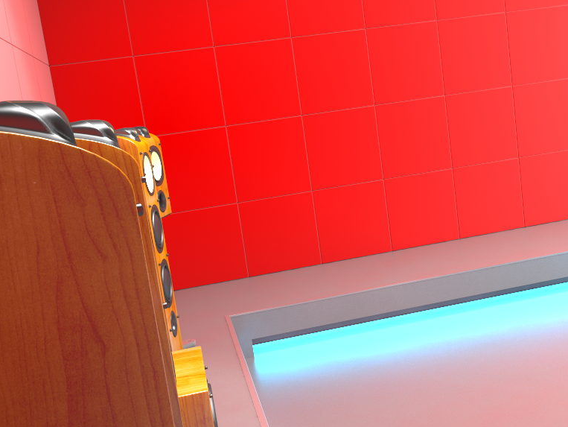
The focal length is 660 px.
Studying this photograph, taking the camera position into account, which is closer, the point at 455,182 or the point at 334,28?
the point at 334,28

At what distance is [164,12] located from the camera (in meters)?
4.07

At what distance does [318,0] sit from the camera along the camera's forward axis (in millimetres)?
4228

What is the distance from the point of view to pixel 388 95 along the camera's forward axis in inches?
173

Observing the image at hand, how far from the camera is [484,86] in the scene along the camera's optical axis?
14.8 feet

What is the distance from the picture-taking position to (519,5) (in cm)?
447

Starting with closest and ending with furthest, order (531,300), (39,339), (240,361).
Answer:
(39,339) < (240,361) < (531,300)

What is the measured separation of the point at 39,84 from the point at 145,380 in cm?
340

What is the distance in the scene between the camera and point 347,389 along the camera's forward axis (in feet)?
9.91

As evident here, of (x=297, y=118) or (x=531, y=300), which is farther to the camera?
(x=297, y=118)

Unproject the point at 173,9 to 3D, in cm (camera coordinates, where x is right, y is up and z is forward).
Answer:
(-68, 126, 408)

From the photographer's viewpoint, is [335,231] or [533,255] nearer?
[533,255]

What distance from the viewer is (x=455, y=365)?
311 centimetres

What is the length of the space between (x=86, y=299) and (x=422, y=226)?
167 inches

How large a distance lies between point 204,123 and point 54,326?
3.83 meters

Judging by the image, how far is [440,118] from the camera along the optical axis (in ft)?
14.7

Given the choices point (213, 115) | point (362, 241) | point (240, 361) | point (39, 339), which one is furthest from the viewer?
point (362, 241)

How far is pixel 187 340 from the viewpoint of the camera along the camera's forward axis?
3.17 metres

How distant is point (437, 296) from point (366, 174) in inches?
41.1

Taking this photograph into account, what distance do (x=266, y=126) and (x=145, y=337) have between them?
3.85 meters

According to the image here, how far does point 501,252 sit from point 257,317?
1607mm

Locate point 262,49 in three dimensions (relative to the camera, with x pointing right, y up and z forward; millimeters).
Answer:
(-137, 1044, 4202)

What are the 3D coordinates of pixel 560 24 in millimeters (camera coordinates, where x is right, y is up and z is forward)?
(1925, 1314, 4542)
